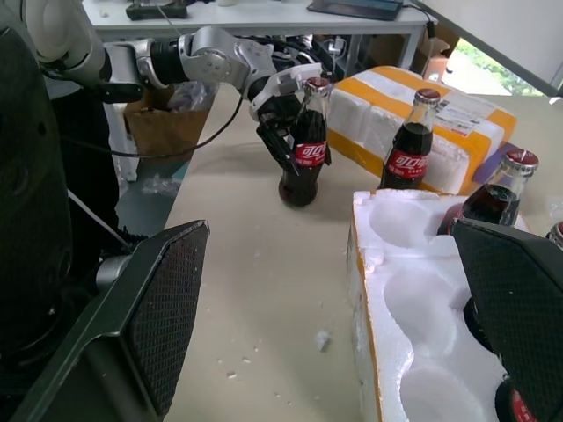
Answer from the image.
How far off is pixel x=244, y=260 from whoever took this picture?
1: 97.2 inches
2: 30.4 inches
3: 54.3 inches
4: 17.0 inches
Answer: 4
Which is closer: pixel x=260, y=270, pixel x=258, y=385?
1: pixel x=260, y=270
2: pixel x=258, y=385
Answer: 2
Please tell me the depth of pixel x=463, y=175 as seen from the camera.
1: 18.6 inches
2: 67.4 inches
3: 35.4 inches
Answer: 1
